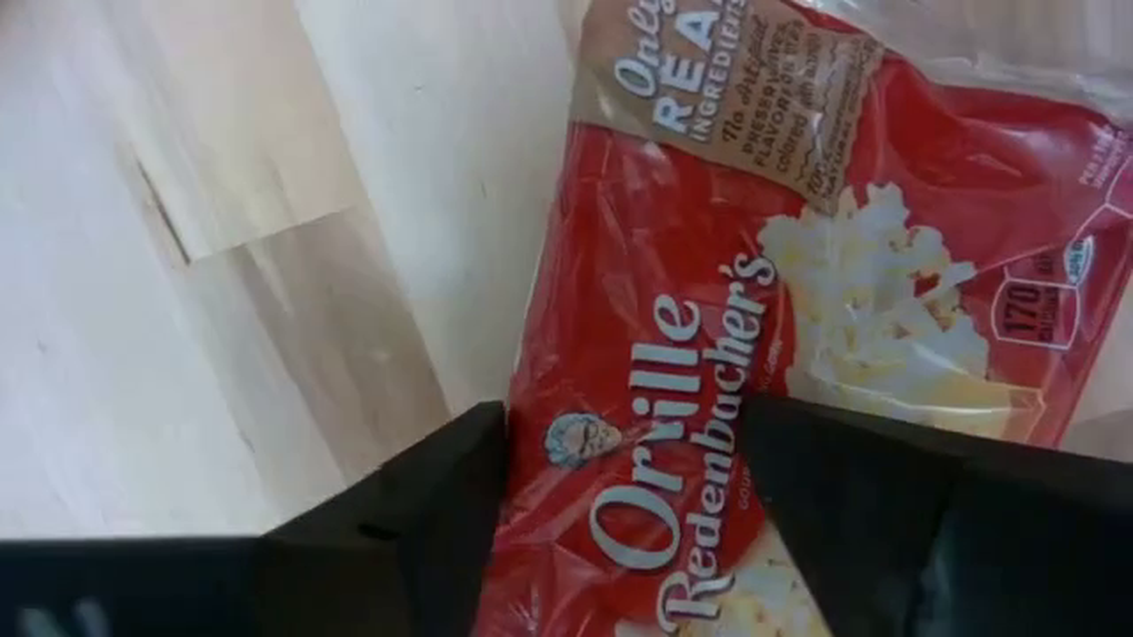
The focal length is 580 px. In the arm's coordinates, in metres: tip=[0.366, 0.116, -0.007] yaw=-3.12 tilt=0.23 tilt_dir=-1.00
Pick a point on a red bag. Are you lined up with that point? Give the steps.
Red bag: pixel (744, 354)
Spot straight below the gripper: (624, 423)
Error right in the image ≈ 0.020 m
Error up in the image ≈ 0.015 m
Image right, in the arm's axes = (cos(yaw), sin(yaw)) = (cos(-3.12), sin(-3.12)) = (-1.000, -0.022)
Image up, in the arm's axes = (-sin(yaw), cos(yaw)) = (0.022, -1.000)
Move = error right · image right + error up · image up = 0.020 · (-1.000, -0.022) + 0.015 · (0.022, -1.000) = (-0.020, -0.015) m
Goal = tip + move = (0.366, 0.116) + (-0.020, -0.015) = (0.346, 0.101) m
Distance to move = √((-0.020)² + (-0.015)²) = 0.025 m
Lined up (within 0.02 m)? 0.025 ≥ 0.02, so no
